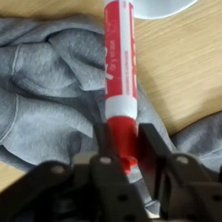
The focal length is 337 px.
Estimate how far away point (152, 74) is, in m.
0.446
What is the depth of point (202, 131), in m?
0.497
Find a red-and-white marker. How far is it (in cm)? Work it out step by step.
Position in the image: (120, 52)
Opposite edges: (106, 76), (136, 76)
Span in pixels = 136 - 106 = 30 px
Actual span ~ 1.6 cm
Depth = focal length * actual span / span in pixels = 337 * 1.6 / 30 = 18.0 cm
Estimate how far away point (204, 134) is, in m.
0.496
